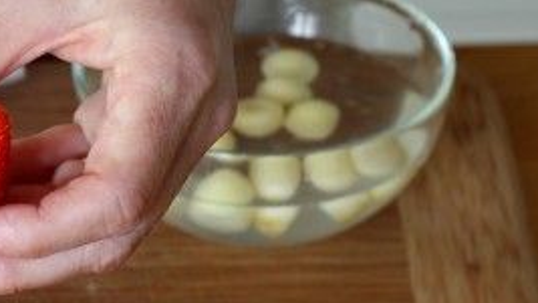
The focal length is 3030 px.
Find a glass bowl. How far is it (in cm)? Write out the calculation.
Pixel: (319, 114)
Opposite edges: (210, 239), (408, 5)
Size in the image = √((408 − 210)² + (239 − 5)²) = 307 px
Real size ≈ 11.7 cm
Distance = focal length × real size ÷ size in the image = 3030 × 11.7 ÷ 307 = 115.5 cm
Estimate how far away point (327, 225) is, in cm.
110.9
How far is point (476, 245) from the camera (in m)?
1.112
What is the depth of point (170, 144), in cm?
97.4
